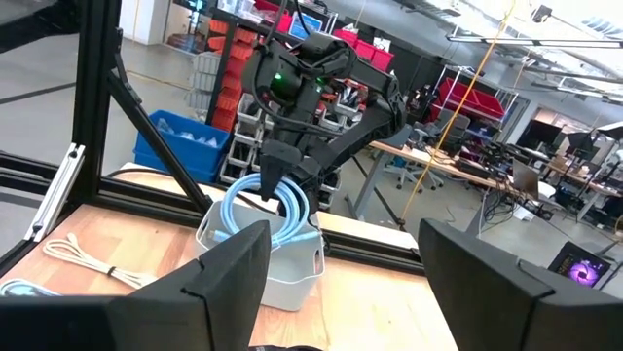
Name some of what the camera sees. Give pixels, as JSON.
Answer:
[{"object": "bin", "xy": [268, 268]}]

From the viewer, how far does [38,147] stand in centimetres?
198.6

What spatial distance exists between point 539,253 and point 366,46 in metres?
2.803

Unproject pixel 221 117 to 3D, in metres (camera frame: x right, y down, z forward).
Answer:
(-0.722, -0.455, 2.436)

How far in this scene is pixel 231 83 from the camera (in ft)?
7.731

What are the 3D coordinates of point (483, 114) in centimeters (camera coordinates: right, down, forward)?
(230.2, -83.0, 421.1)

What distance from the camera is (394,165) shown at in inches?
164.04

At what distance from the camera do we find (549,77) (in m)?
4.623

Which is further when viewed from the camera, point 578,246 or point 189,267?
point 578,246

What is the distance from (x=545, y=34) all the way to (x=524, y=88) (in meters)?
0.792

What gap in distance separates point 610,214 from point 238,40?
5.524 metres

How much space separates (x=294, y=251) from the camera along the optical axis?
59.4cm

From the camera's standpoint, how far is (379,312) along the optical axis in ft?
1.802

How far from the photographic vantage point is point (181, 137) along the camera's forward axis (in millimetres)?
2042

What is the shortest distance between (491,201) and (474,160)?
0.390m

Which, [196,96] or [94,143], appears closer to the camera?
[94,143]

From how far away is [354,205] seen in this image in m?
2.842
